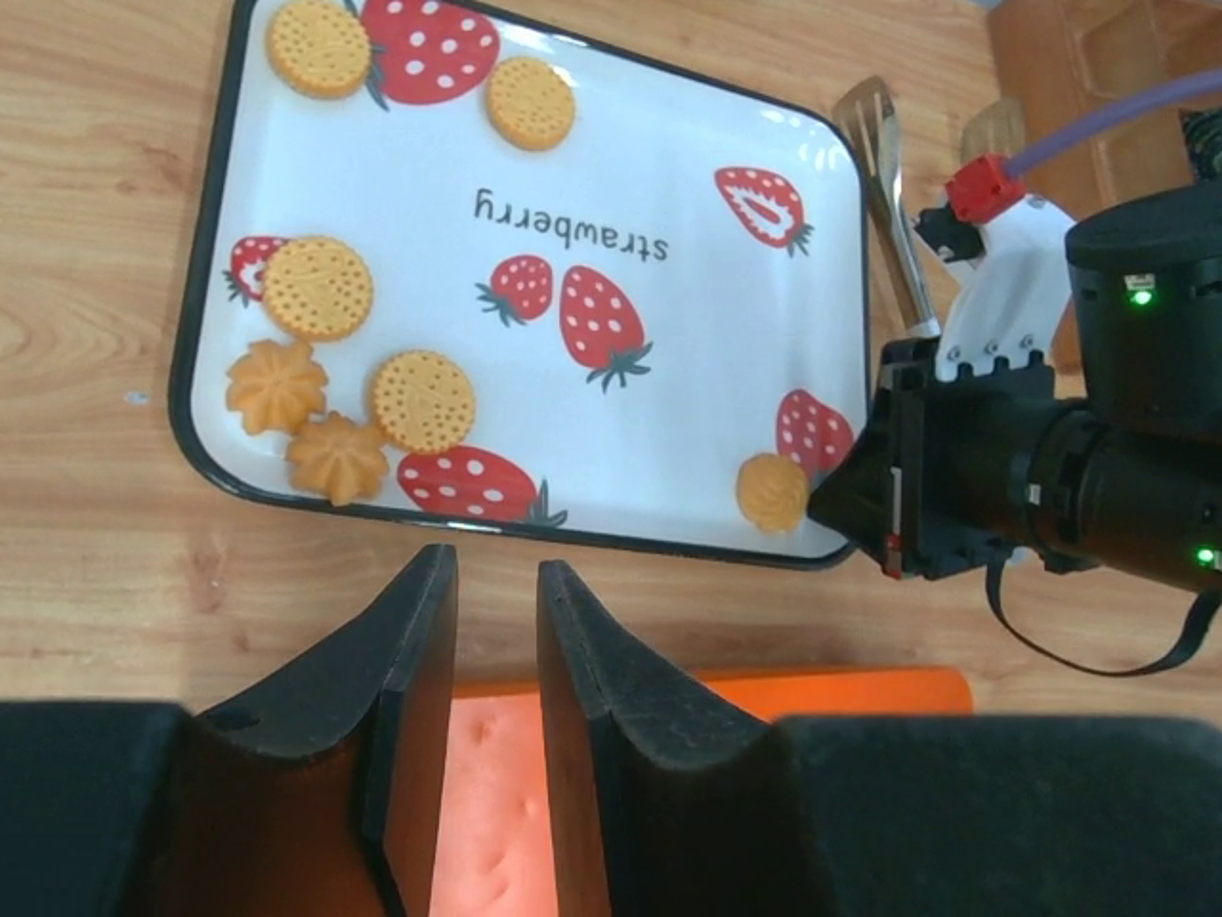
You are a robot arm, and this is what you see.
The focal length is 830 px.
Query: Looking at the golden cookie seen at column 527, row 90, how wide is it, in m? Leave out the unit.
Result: 0.050
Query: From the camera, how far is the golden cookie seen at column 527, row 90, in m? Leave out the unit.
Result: 0.423
